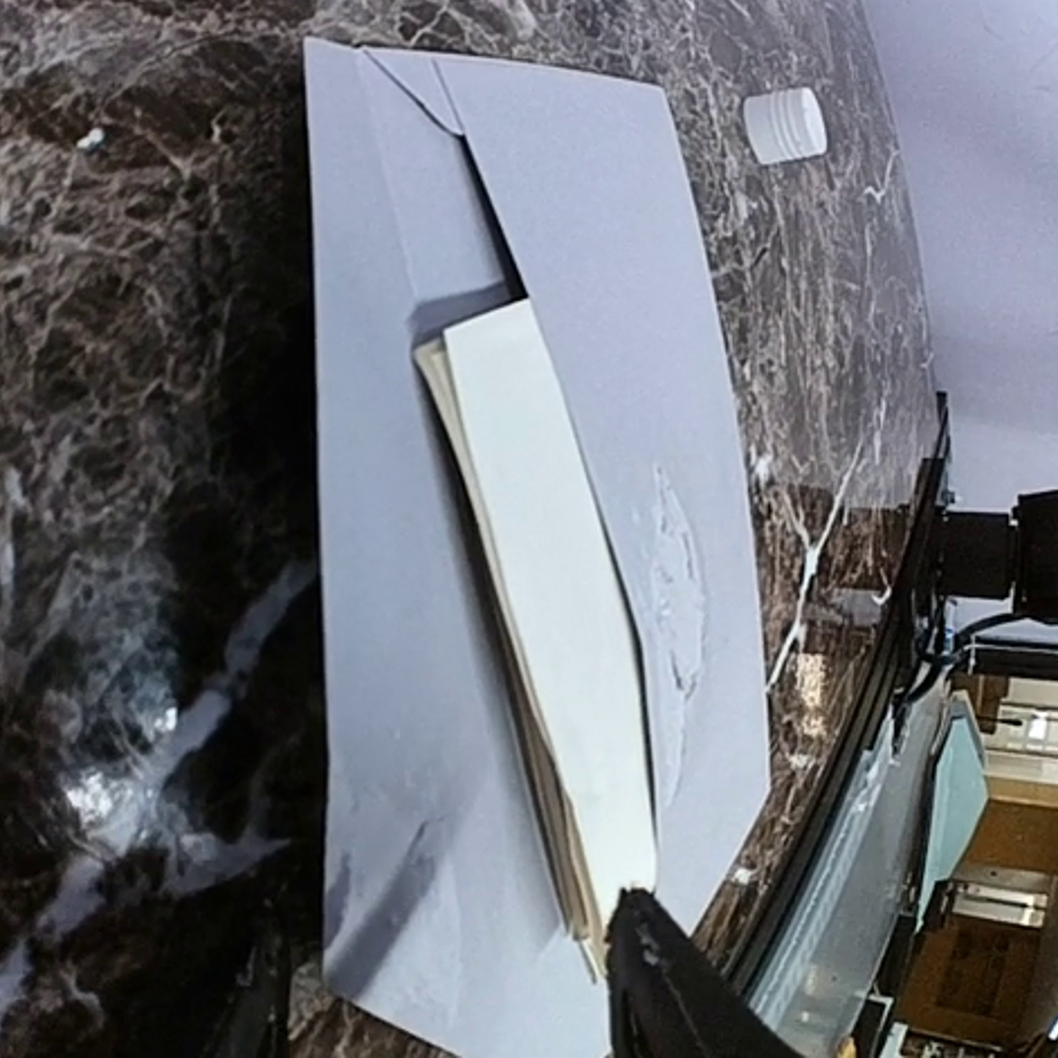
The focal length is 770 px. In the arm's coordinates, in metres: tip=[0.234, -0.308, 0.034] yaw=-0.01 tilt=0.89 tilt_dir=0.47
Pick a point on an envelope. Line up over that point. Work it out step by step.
Envelope: at (481, 183)
Where the gripper would land: (364, 887)
Error right in the image ≈ 0.030 m
Error up in the image ≈ 0.109 m
Image right, in the arm's axes = (cos(yaw), sin(yaw)) = (cos(-0.01), sin(-0.01)) = (1.000, -0.010)
Image up, in the arm's axes = (-sin(yaw), cos(yaw)) = (0.010, 1.000)
Move = error right · image right + error up · image up = 0.030 · (1.000, -0.010) + 0.109 · (0.010, 1.000) = (0.031, 0.109) m
Goal = tip + move = (0.234, -0.308) + (0.031, 0.109) = (0.265, -0.199) m
Distance to move = √(0.031² + 0.109²) = 0.113 m
Already lined up (within 0.02 m)? 0.113 ≥ 0.02, so no
